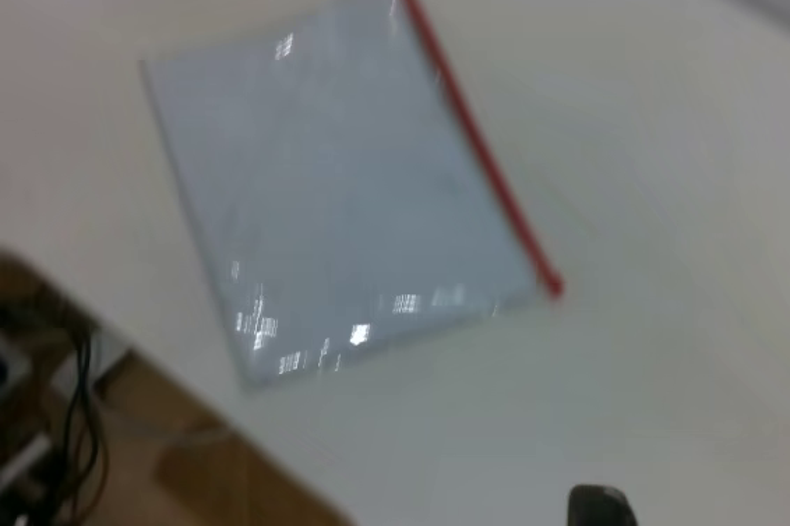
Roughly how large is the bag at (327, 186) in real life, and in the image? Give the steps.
True size ~ 23.5 cm
Endpoints: (193, 233), (479, 134)
Apparent size = sqrt((479 - 193)**2 + (233 - 134)**2) = 303 px
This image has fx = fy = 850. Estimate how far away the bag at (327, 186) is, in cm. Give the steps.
Distance = focal length * true size / apparent size = 850 * 23.5 / 303 = 65.9 cm
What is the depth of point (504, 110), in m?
0.697
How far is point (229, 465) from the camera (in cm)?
135.9
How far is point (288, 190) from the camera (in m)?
0.652
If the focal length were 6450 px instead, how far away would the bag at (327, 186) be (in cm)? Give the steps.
Distance = focal length * true size / apparent size = 6450 * 23.5 / 303 = 500.2 cm
